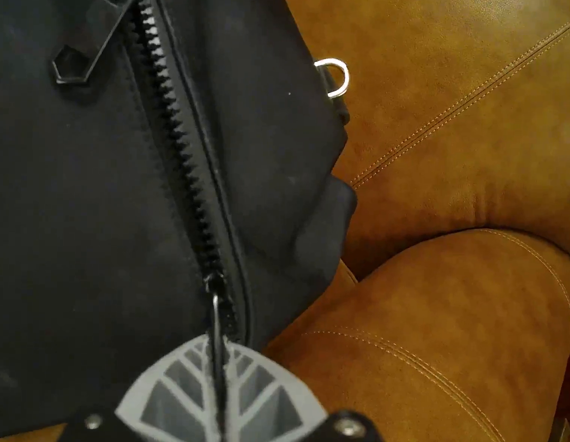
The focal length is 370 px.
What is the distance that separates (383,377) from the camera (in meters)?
0.266

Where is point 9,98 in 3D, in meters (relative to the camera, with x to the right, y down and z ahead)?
(-0.083, -0.039, 0.096)

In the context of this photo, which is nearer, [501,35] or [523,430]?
[523,430]

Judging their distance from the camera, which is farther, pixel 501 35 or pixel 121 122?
pixel 501 35

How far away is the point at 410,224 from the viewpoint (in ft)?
1.648

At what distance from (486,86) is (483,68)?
0.020m

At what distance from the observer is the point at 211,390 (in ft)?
0.290

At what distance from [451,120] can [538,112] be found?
10.1 cm

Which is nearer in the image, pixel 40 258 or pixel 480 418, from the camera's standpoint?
pixel 40 258

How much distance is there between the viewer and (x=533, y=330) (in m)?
0.363

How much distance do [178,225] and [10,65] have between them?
0.073 metres

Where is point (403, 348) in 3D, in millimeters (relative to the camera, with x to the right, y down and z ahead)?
(97, 100, 293)

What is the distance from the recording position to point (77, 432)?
6.3cm

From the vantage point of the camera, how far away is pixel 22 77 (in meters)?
0.098

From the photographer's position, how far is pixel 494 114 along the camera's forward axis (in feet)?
1.428

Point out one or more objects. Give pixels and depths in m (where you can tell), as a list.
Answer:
- zipper [176, 130]: 0.114 m
- small metal ring [334, 77]

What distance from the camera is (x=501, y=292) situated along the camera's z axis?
0.379 m

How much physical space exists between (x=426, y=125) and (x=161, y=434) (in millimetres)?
468
